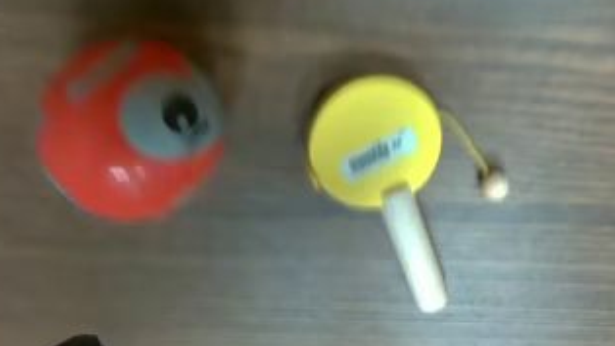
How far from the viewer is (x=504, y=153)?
0.243m

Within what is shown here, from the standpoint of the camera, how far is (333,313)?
0.920 ft

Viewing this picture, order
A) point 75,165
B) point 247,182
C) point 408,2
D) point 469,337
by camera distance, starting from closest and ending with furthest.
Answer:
point 75,165, point 408,2, point 247,182, point 469,337

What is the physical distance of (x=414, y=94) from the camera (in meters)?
0.225

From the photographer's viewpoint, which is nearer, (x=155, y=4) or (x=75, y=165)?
(x=75, y=165)

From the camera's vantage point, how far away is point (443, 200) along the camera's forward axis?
0.833ft

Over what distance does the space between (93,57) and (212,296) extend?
12.1 cm

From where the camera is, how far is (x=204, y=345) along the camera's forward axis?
0.293 m

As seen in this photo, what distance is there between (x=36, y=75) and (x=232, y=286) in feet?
0.365

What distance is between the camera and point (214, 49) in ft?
0.782

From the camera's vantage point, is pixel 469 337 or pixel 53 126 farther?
pixel 469 337

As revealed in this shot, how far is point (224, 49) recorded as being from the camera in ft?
0.781

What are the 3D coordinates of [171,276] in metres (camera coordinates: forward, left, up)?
(0.280, 0.055, -0.043)

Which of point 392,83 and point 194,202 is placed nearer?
point 392,83

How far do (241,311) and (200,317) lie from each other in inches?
0.71

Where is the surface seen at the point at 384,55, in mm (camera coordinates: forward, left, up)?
(232, -29, 43)

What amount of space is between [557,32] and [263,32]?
108 mm

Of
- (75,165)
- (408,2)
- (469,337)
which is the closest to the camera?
(75,165)

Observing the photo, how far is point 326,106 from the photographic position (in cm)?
22.5

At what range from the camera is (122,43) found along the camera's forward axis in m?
0.203

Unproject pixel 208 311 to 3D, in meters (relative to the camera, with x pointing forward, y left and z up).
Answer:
(0.285, 0.041, -0.059)

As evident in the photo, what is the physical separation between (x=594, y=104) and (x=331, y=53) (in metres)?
0.103

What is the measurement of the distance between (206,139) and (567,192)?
14.3cm
